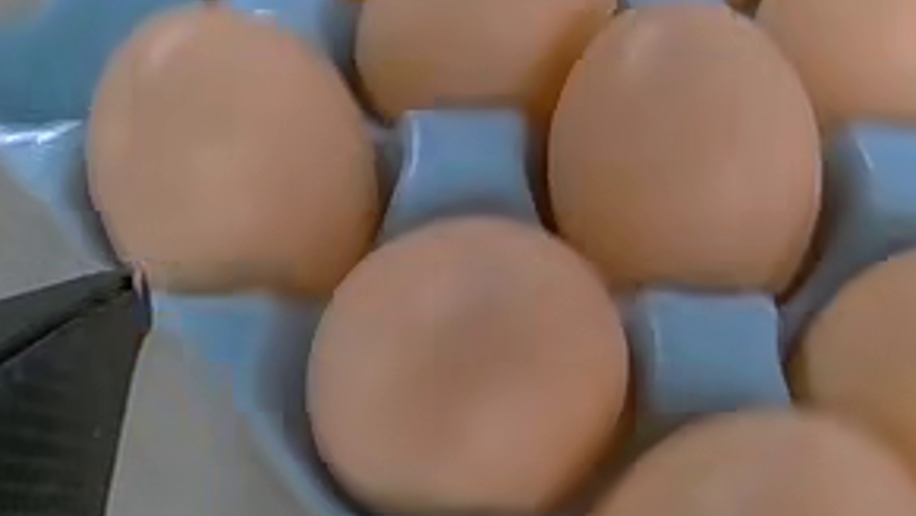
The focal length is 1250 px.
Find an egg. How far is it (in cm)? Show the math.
Position in the image: (231, 155)
Edge pixels: (86, 151), (373, 151)
Size in pixels = 373 - 86 = 287 px
Real size ~ 4.3 cm
Depth = focal length * real size / size in pixels = 1250 * 4.3 / 287 = 18.7 cm
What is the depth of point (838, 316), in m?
0.186
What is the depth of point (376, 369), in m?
0.159
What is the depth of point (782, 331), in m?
0.192
